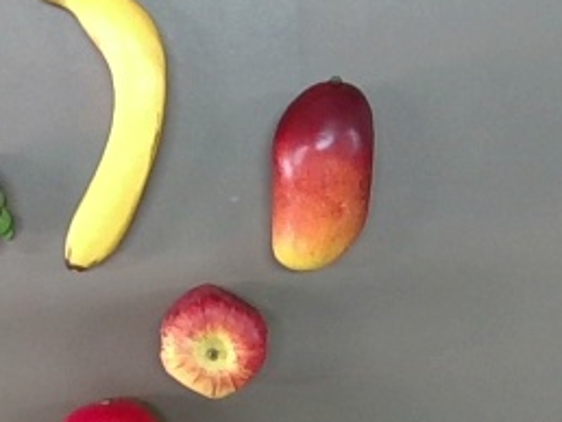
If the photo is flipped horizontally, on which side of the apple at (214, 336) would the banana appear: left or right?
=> right
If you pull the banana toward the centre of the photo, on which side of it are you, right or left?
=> right
